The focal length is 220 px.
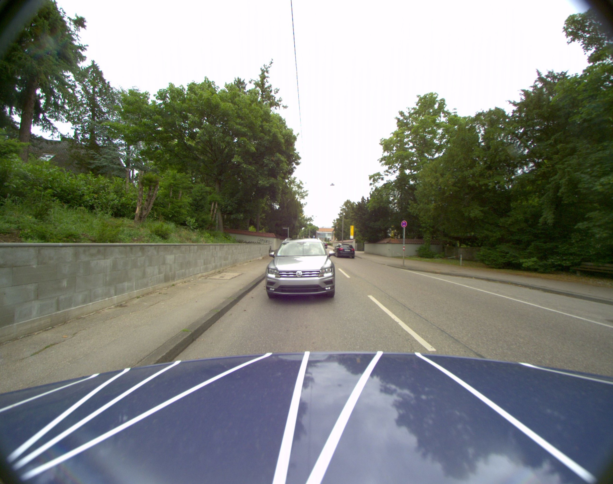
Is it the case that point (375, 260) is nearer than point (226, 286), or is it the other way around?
point (226, 286)

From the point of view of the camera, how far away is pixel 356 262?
1750 cm

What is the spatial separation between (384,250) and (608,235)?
15.5 m

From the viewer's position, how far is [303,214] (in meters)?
36.6

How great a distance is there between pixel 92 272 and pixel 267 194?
50.1 ft

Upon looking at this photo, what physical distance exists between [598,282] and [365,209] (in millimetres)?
19470

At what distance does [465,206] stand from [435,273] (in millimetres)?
5885

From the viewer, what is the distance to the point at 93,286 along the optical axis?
3.91 meters

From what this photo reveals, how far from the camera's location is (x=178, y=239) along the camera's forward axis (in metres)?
9.44

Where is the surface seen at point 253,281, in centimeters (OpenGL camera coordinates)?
(-206, -142, -819)

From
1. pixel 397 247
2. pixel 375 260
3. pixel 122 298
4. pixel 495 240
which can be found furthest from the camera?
pixel 397 247

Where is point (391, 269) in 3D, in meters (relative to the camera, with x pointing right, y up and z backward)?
(5.28, -1.57, -13.60)

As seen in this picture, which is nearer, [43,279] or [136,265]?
[43,279]

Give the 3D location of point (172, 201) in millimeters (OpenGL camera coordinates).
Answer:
(-6606, 2110, -10503)

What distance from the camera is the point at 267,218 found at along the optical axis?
2886cm

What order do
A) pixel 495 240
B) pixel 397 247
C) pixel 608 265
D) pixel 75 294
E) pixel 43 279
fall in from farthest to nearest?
pixel 397 247, pixel 495 240, pixel 608 265, pixel 75 294, pixel 43 279

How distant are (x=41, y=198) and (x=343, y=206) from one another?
201ft

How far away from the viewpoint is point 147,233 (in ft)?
26.3

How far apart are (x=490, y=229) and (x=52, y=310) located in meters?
18.0

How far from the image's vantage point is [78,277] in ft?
12.0

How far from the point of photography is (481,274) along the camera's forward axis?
11.6m

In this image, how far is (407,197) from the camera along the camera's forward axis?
25.1 metres

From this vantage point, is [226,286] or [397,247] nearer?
[226,286]
